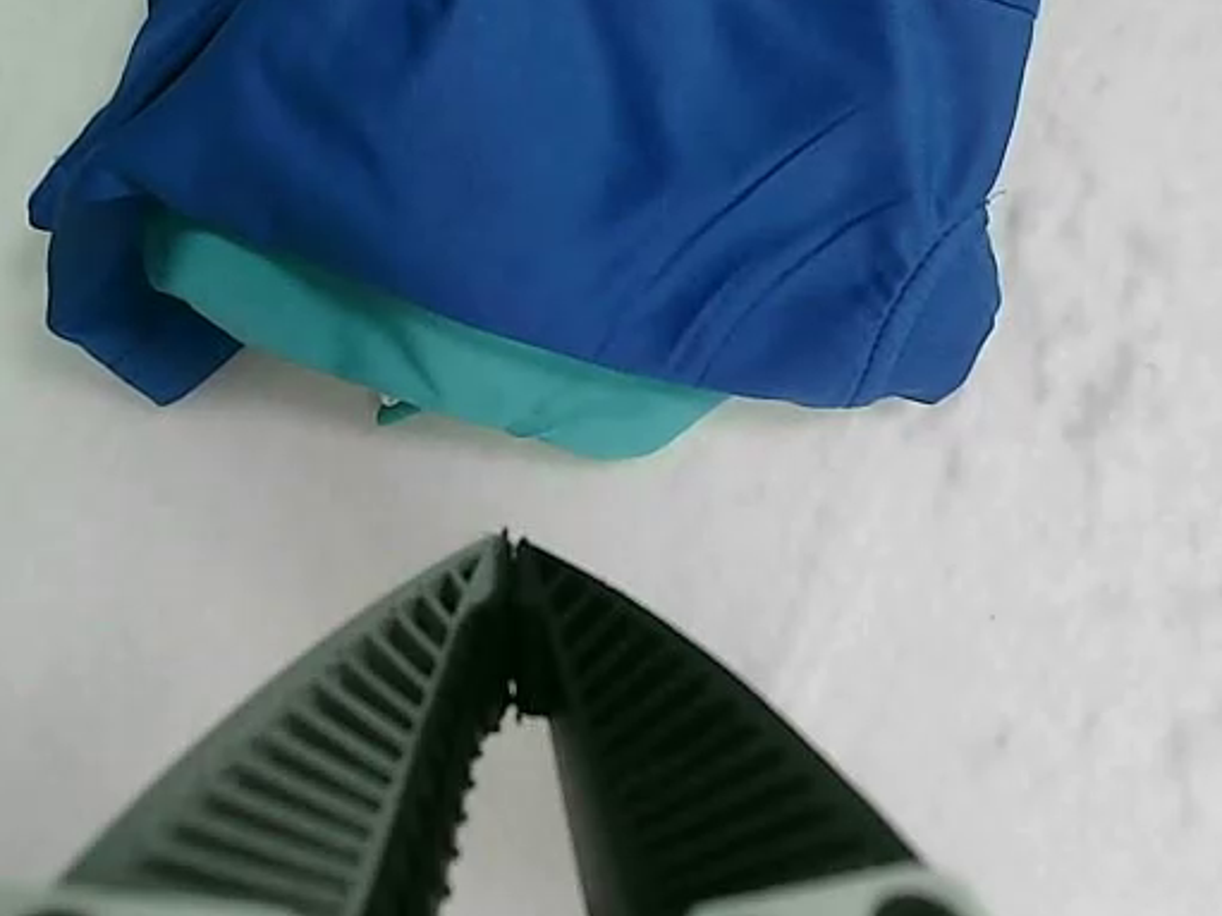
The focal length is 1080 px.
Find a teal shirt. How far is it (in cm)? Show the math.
Position in the image: (500, 383)
Opposite edges: (143, 272), (663, 445)
Apparent span = sqrt((663 - 143)^2 + (445 - 272)^2) = 548 px
True span: about 13.8 cm
Distance = focal length * true span / apparent span = 1080 * 13.8 / 548 = 27.2 cm
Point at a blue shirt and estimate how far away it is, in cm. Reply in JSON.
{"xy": [622, 104], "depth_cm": 26.0}
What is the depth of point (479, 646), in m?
0.11
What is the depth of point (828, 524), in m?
0.28
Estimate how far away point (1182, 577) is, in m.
0.26
